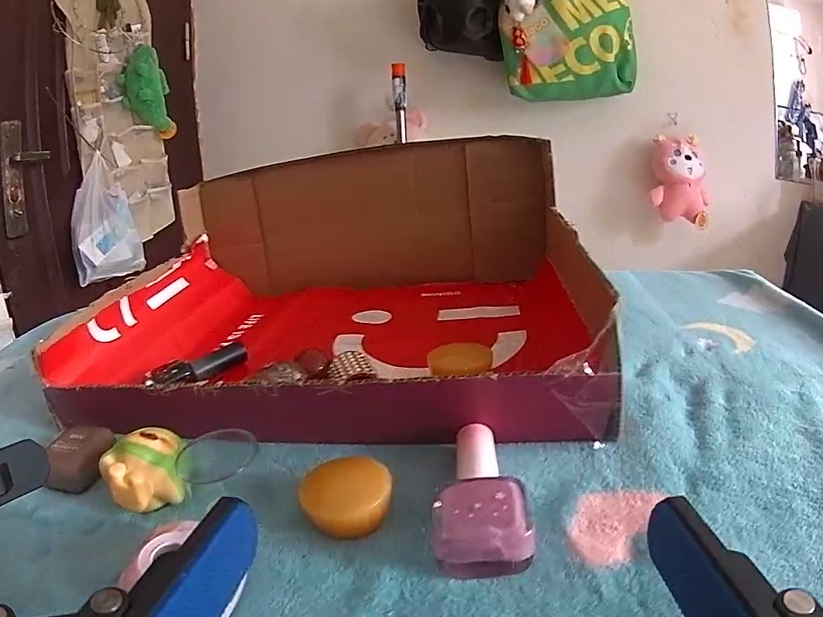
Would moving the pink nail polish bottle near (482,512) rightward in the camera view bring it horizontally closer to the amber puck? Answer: no
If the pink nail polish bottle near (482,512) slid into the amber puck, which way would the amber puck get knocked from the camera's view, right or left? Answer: left
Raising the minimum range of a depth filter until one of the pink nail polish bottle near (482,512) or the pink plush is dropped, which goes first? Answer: the pink nail polish bottle
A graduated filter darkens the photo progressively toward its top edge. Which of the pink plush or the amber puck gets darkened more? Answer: the pink plush
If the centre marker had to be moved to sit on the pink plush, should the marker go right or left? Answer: right
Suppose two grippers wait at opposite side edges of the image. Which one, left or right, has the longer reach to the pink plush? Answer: left
